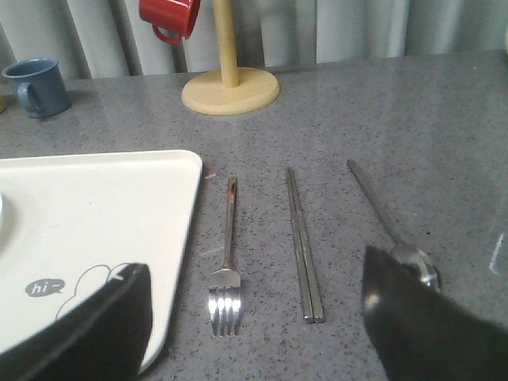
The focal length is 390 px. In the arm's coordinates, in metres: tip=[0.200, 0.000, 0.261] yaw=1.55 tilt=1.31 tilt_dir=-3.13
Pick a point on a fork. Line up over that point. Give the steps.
Fork: at (225, 302)
Going straight down, the gripper lands: below the image
Offset right in the image ~ -0.042 m
Offset up in the image ~ 0.109 m
Image right, in the arm's axes = (cos(yaw), sin(yaw)) = (cos(1.55), sin(1.55)) = (0.021, 1.000)
Image up, in the arm's axes = (-sin(yaw), cos(yaw)) = (-1.000, 0.021)
Move = offset right * image right + offset up * image up = -0.042 * (0.021, 1.000) + 0.109 * (-1.000, 0.021) = (-0.110, -0.040) m
New position = tip + move = (0.200, 0.000) + (-0.110, -0.040) = (0.090, -0.040) m
Length of the move = sqrt((-0.110)**2 + (-0.040)**2) = 0.117 m
Lined up to begin with (within 0.02 m)? 0.117 >= 0.02, so no
